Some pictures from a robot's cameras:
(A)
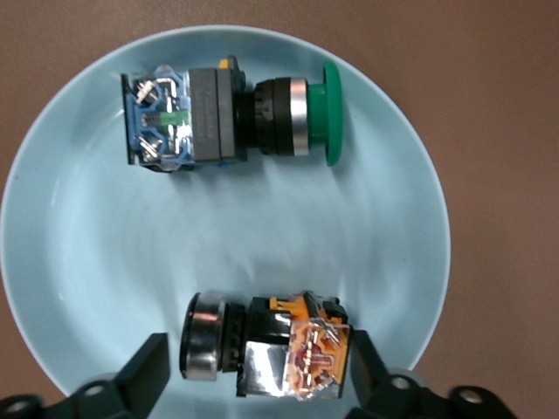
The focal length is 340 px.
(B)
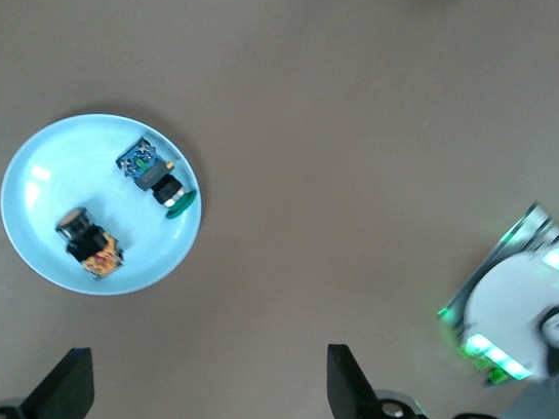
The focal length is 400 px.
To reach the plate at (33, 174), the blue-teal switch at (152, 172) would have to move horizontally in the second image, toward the left.
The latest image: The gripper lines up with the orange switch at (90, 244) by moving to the left.
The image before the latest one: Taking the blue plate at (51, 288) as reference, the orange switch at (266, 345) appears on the right side in the photo.
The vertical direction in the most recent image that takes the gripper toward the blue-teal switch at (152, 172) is up.
